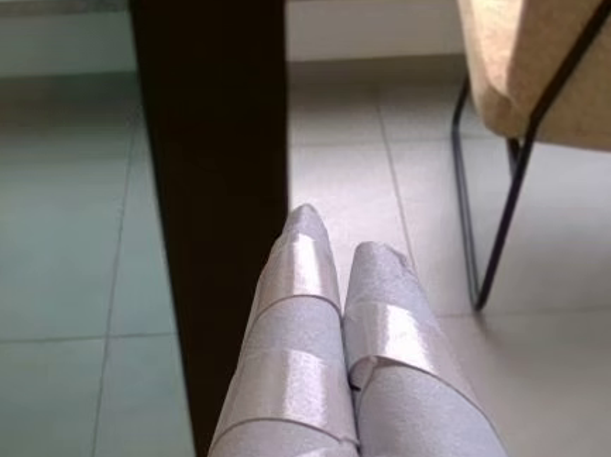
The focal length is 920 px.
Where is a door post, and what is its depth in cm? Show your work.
Pixel: (203, 117)
Edge pixels: (151, 154), (287, 147)
Span in pixels = sqrt((287 - 151)**2 + (154 - 147)**2) = 136 px
True span ~ 8.4 cm
Depth = focal length * true span / span in pixels = 920 * 8.4 / 136 = 56.8 cm
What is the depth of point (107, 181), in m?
0.617
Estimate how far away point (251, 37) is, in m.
0.527
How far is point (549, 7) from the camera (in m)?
1.295
